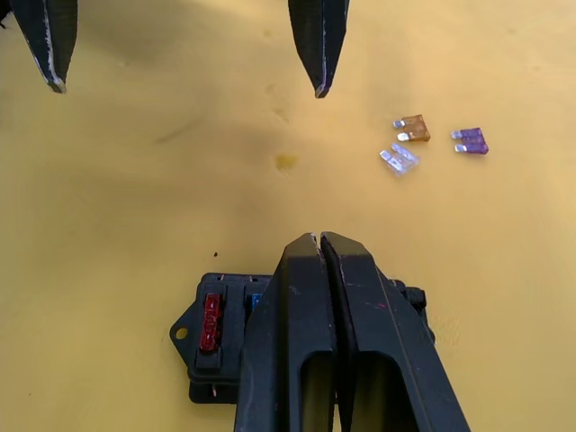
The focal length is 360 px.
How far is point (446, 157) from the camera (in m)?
0.210
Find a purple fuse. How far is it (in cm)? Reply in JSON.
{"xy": [472, 139], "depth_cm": 21.6}
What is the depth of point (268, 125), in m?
0.201
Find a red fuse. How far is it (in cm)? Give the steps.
Location: (212, 303)
Endpoints: (208, 352), (215, 294)
Apparent size = √((215 - 208)² + (352 - 294)²) = 58 px
Real size ≈ 1.9 cm
Distance from the camera = focal length · real size / apparent size = 360 · 1.9 / 58 = 11.8 cm
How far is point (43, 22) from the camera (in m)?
0.093
